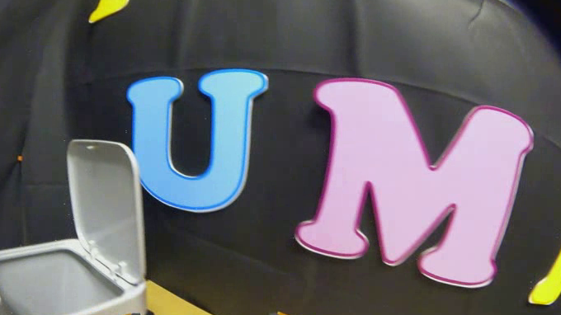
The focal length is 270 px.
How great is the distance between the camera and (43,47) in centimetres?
51.8

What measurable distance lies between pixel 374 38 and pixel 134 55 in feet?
1.807

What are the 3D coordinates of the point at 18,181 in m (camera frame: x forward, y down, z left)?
(0.496, 0.034, 0.764)

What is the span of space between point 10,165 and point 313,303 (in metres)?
0.893

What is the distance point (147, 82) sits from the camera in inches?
21.07

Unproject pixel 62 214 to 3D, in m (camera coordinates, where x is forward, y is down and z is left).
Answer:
(0.624, 0.187, 0.702)

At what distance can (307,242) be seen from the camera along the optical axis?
0.407 m

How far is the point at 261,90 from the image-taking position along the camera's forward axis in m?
0.440

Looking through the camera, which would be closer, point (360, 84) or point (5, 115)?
point (360, 84)

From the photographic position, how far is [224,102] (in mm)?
463

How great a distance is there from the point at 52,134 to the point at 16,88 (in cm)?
23.3

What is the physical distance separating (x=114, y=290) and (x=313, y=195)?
33.2 centimetres

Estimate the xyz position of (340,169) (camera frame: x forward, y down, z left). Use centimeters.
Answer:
(38.8, 1.7, -9.0)

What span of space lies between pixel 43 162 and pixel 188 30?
0.645 metres

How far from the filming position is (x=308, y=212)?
41.0 centimetres

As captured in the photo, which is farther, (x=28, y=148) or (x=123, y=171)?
(x=28, y=148)

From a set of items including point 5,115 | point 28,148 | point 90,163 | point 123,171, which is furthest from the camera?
point 28,148

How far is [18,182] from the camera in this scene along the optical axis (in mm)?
495

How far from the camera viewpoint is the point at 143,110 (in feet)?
1.767

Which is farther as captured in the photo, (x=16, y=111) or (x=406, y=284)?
(x=16, y=111)

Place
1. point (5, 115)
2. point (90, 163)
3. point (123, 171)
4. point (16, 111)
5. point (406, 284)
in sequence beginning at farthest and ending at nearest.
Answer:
point (16, 111) > point (5, 115) > point (406, 284) > point (90, 163) > point (123, 171)

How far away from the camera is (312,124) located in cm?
40.9

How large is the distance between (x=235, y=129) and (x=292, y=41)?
209mm
